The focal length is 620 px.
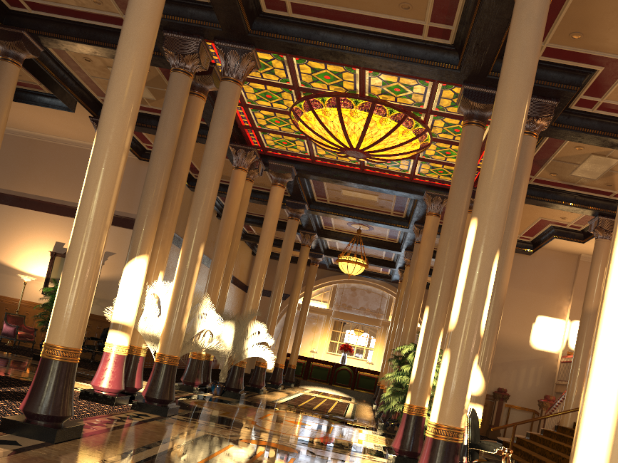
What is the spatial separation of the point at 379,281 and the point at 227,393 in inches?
686

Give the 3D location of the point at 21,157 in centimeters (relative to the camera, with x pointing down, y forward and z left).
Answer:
(-214, 1964, 863)

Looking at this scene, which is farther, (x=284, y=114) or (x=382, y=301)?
(x=382, y=301)

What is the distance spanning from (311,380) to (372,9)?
21009 mm

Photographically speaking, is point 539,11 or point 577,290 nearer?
point 539,11

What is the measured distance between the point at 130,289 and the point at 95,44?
4645 mm

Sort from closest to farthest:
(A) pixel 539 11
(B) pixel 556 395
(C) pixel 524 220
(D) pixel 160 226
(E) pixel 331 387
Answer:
(A) pixel 539 11 → (D) pixel 160 226 → (C) pixel 524 220 → (B) pixel 556 395 → (E) pixel 331 387

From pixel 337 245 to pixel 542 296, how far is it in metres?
9.21

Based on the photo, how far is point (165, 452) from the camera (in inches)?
253

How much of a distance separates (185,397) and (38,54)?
7.04 meters

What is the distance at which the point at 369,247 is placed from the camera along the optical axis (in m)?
23.6

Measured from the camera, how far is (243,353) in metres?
14.6

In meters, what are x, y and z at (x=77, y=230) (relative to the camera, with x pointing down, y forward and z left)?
(0.01, 6.41, 2.31)

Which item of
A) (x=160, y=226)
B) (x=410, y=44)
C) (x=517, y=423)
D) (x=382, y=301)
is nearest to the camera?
(x=410, y=44)

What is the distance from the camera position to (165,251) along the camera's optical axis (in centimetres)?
1078

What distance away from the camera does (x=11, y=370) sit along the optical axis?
11.5 metres

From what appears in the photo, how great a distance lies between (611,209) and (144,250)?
10.4 metres

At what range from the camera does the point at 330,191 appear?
18.5 meters

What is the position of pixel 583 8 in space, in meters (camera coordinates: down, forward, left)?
(-2.74, 8.05, -3.38)

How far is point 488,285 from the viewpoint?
5950 mm

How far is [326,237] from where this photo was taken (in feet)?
77.6

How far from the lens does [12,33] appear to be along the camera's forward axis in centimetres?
1169

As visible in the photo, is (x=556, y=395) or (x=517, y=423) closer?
(x=517, y=423)
